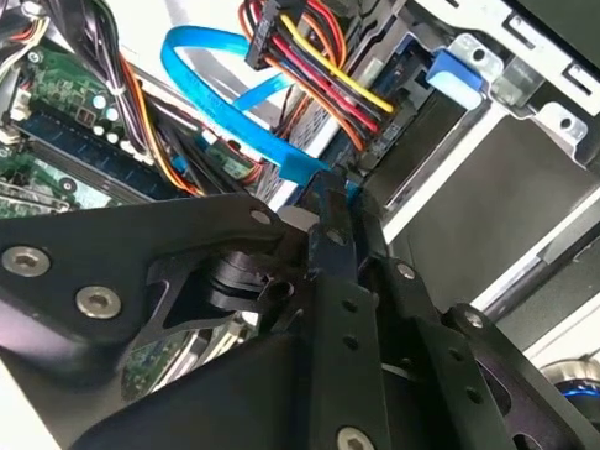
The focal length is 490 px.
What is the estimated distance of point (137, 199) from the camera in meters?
0.315

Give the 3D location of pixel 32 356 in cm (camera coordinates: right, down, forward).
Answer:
(-3.6, 1.8, 6.6)

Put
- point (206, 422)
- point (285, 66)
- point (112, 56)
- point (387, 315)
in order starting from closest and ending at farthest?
point (206, 422) → point (387, 315) → point (285, 66) → point (112, 56)

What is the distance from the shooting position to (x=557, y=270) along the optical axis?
16.0cm

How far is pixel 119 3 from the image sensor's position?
0.288 m

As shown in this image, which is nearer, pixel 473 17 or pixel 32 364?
pixel 32 364

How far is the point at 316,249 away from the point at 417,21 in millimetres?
87

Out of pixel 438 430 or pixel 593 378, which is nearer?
pixel 438 430

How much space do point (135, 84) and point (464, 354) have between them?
0.687 feet

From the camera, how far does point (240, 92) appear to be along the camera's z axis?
308 millimetres

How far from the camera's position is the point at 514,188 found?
0.219m

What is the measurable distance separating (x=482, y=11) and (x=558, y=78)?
0.029m

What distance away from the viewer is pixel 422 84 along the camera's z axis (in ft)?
0.493

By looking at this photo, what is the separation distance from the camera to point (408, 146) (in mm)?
162

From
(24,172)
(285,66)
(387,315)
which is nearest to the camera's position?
(387,315)

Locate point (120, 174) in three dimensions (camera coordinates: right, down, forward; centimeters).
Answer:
(-10.9, -3.0, 30.0)

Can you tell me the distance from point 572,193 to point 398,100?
0.071m

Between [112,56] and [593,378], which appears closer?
[112,56]

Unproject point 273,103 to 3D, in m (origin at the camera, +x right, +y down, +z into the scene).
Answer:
(-0.016, -0.076, 0.307)

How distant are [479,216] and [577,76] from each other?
4.51 inches

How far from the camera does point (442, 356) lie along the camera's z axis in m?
0.089

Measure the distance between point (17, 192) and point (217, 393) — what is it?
1.031 feet

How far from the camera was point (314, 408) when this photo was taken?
65 millimetres
